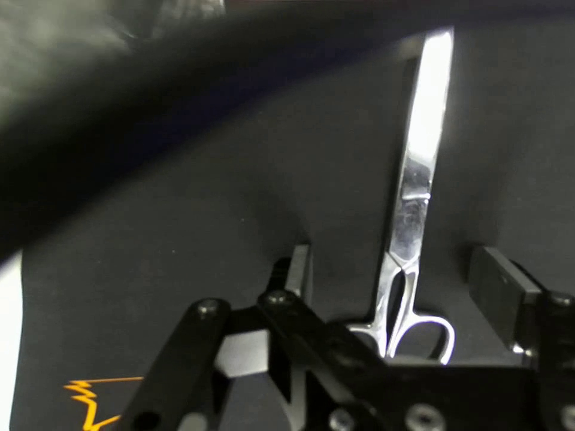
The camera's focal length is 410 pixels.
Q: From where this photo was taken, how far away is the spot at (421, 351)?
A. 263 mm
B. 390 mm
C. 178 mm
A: C
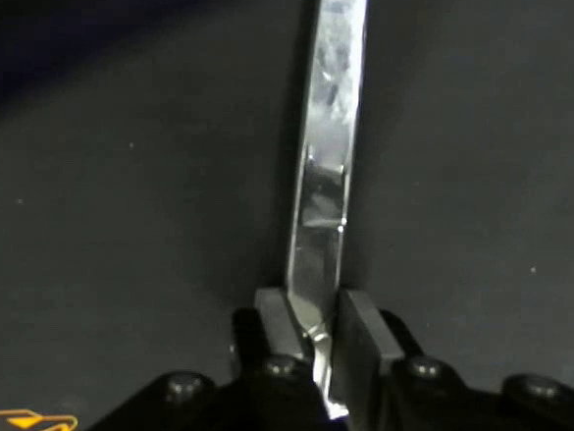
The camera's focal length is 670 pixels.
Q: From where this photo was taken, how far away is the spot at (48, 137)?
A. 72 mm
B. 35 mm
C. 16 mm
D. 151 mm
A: D
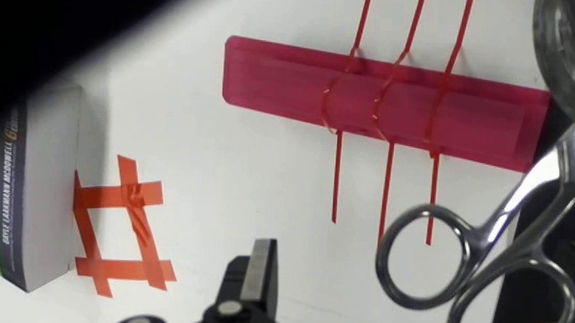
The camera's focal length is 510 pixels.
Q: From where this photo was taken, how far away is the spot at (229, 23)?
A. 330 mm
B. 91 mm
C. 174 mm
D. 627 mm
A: A
